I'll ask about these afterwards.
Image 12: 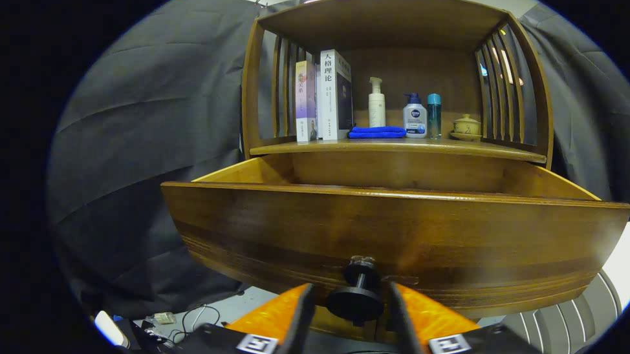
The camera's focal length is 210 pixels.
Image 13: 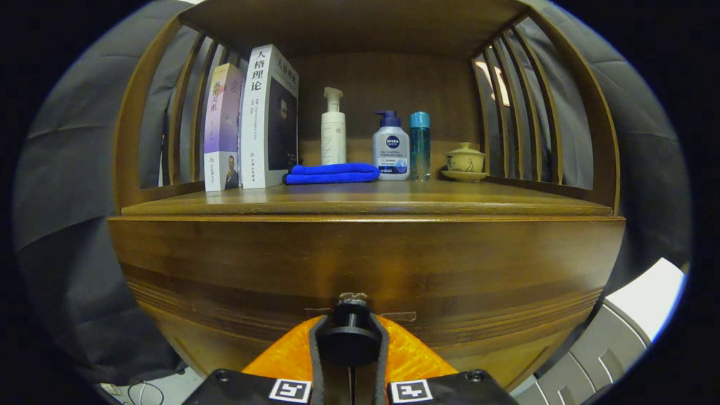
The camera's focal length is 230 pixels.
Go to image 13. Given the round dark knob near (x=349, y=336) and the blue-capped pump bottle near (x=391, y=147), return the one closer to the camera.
The round dark knob sits closer.

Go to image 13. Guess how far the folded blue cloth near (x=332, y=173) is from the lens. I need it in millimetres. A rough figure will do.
Looks like 334 millimetres.

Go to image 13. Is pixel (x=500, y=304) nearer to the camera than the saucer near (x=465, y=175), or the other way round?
Pixel (x=500, y=304), by the look of it.

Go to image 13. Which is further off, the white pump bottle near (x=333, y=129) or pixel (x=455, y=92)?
The more distant is pixel (x=455, y=92).

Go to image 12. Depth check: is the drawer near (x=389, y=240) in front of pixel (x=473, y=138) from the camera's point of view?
yes

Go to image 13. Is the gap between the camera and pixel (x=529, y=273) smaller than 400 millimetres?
yes

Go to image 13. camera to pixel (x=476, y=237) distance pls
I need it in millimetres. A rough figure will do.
It's about 145 millimetres away.

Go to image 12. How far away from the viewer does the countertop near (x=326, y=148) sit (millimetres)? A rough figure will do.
Depth: 335 millimetres.

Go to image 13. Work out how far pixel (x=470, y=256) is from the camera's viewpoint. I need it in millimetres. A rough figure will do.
The depth is 146 millimetres.

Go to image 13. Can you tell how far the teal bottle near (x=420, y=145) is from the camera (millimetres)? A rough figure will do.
Looks like 389 millimetres.

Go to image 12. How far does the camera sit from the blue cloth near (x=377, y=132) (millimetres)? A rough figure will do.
474 millimetres or so.

